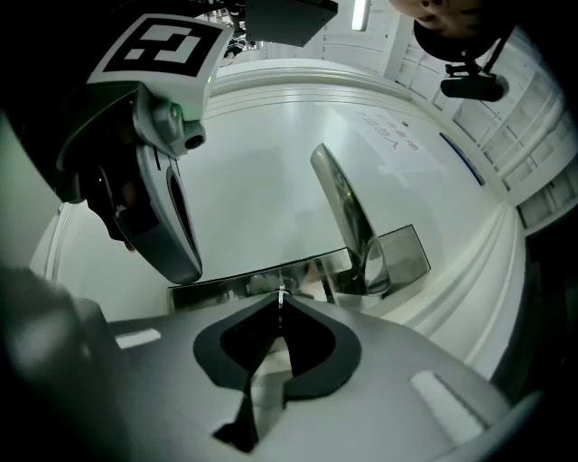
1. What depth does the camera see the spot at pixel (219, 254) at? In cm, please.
About 15.1 cm.
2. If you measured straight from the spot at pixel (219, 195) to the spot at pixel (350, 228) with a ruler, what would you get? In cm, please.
About 17.7 cm.
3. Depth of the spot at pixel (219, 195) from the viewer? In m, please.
About 0.183 m.
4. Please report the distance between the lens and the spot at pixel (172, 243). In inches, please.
About 2.7 in.
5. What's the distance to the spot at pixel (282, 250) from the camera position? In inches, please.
About 6.1 in.
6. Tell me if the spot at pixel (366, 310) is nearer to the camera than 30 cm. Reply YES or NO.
YES.
